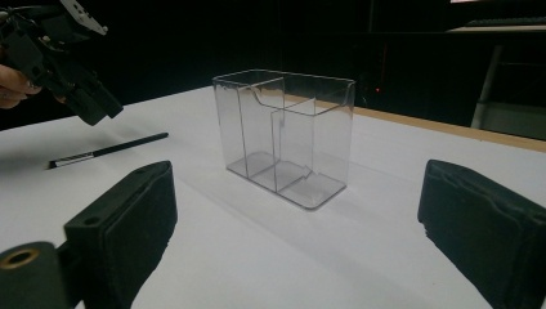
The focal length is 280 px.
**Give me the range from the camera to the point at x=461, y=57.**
60.1 inches

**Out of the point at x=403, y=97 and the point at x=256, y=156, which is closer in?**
The point at x=256, y=156

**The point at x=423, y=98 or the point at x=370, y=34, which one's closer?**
The point at x=370, y=34

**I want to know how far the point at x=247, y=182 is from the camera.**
11.4 inches

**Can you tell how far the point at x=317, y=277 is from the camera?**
7.1 inches

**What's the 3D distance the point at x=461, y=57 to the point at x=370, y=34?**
29.1 inches

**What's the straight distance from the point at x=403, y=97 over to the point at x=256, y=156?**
71.6 inches

